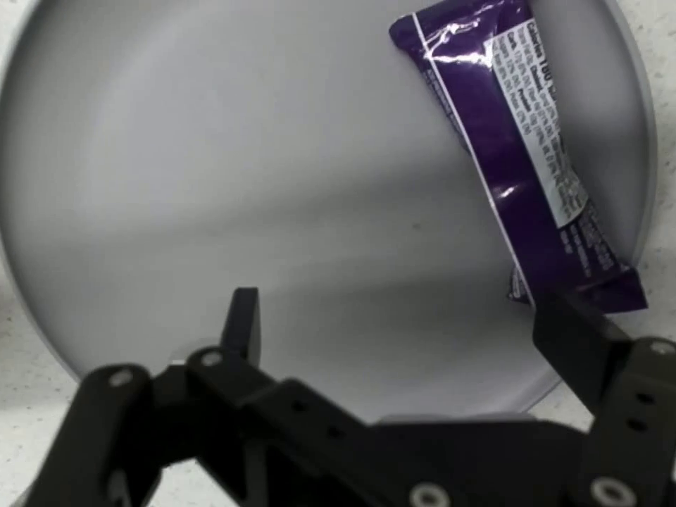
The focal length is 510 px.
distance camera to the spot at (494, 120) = 7 inches
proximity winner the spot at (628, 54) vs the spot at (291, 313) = the spot at (628, 54)
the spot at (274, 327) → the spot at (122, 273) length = 3 inches
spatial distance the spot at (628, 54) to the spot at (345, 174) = 4 inches
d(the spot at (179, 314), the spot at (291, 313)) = 2 inches
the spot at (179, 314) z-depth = 9 inches
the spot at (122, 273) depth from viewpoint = 9 inches
